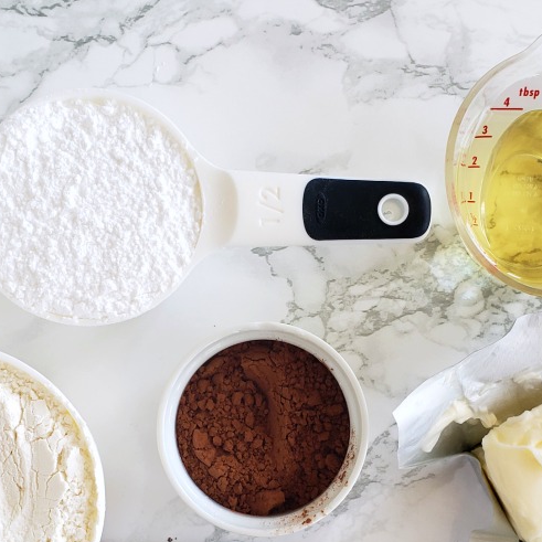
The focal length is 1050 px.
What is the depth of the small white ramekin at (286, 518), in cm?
32.9
